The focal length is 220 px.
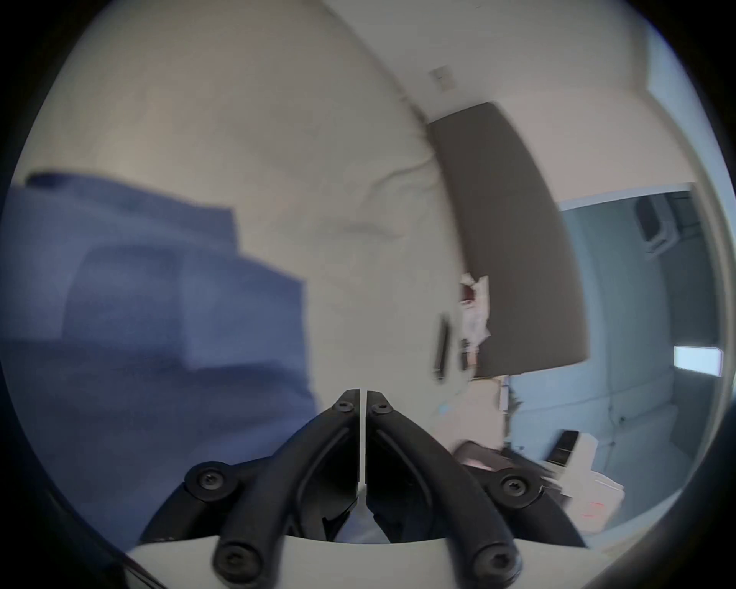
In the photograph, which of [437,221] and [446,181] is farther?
[446,181]

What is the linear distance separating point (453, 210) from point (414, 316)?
0.798 m

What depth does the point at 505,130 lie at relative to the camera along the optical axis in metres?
0.790

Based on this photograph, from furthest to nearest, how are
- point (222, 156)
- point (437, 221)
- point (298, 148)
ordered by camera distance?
point (437, 221)
point (298, 148)
point (222, 156)

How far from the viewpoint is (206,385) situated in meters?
0.094

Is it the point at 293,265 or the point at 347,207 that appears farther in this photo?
the point at 347,207

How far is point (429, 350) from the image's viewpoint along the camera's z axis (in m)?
0.388

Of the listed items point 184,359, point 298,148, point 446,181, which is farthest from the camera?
point 446,181

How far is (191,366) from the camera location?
0.294 ft

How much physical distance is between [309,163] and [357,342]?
0.189 meters

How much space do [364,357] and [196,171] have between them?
220 mm

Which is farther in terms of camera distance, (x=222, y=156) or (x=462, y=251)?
(x=462, y=251)

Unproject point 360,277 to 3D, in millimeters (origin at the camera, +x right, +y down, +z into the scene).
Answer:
(-8, -20, 238)

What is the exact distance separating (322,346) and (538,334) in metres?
0.837

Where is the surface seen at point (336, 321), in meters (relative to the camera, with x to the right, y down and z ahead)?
(-0.029, 0.024, 0.196)

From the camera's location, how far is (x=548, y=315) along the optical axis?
25.28 inches

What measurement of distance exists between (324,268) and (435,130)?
4.530ft

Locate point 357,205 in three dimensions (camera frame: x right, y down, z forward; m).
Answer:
(-0.014, -0.110, 0.252)

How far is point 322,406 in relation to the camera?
0.166 metres

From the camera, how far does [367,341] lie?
9.12 inches

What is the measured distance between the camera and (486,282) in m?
0.799

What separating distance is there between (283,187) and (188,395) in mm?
166

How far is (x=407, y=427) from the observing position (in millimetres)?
70
